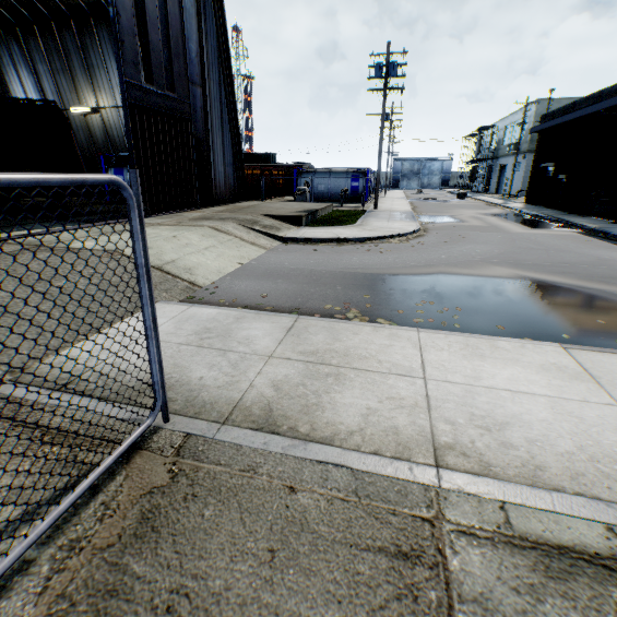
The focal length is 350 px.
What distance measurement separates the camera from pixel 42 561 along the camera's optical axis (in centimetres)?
207

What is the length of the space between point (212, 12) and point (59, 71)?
1218 cm

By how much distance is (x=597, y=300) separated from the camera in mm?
7396

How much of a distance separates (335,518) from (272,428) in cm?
99

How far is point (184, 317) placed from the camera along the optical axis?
560 centimetres

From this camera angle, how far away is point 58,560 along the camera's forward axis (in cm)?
208

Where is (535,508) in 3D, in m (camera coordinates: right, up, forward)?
(1.57, -1.38, 2.56)

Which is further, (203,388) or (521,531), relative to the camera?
(203,388)

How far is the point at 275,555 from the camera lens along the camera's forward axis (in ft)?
7.14

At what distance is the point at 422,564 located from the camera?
2172mm

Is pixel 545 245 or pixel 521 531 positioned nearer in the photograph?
pixel 521 531

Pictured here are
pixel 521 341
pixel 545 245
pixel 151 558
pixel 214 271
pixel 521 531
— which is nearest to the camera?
pixel 151 558

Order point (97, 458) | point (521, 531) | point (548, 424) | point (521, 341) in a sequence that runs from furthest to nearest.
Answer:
point (521, 341)
point (548, 424)
point (97, 458)
point (521, 531)

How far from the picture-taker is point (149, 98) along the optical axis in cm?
1371

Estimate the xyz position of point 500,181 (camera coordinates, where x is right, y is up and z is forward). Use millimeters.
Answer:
(26411, 17566, 48712)

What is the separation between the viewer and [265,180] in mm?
31924

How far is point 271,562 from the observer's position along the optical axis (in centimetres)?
213

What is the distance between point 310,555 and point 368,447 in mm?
1037

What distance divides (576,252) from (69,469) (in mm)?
14636

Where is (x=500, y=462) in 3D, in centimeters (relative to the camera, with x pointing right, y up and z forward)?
(154, -123, 294)

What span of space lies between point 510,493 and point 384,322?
3576mm

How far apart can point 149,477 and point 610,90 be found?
29475 mm
